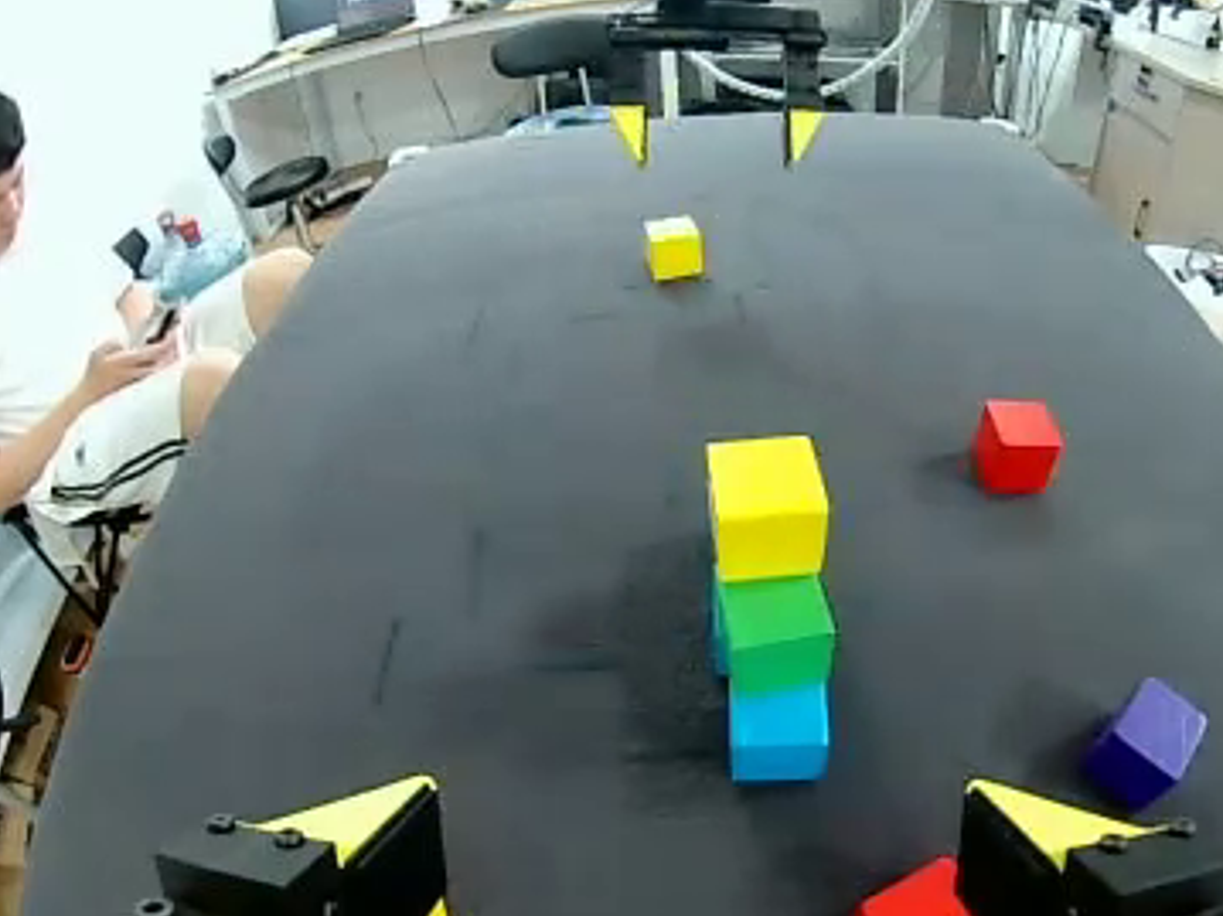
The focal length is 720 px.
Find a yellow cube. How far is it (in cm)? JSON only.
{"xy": [768, 498], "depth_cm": 19.4}
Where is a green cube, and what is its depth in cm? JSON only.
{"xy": [781, 631], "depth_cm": 20.0}
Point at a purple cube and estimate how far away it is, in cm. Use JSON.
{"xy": [1136, 761], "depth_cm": 19.7}
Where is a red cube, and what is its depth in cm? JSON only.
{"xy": [1016, 444], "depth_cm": 28.8}
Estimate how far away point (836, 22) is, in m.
2.233
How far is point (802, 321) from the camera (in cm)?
40.2
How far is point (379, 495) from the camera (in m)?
0.329
